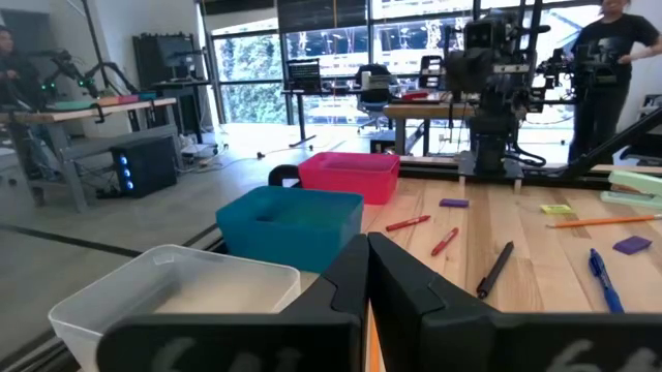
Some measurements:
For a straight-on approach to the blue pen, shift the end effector 0.306 metres right and 0.167 metres down.
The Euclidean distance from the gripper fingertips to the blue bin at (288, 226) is 0.308 metres.
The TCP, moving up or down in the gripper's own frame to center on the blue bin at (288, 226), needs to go 0.127 metres down.
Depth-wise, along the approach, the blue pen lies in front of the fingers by 0.252 metres.
